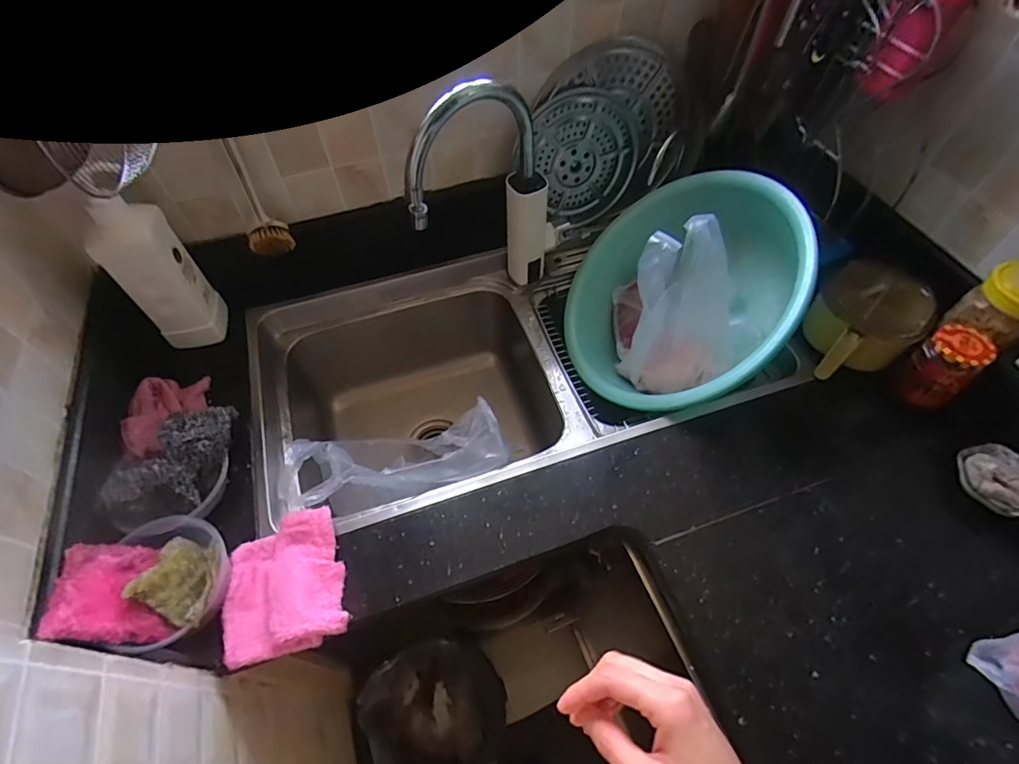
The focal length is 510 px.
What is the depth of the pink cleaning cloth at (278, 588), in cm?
56.9
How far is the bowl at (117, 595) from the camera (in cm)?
53.7
